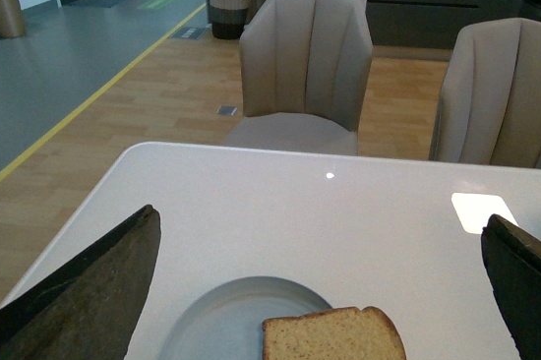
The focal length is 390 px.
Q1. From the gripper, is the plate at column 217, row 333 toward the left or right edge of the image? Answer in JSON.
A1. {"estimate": "left"}

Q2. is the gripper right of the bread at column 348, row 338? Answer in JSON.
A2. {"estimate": false}

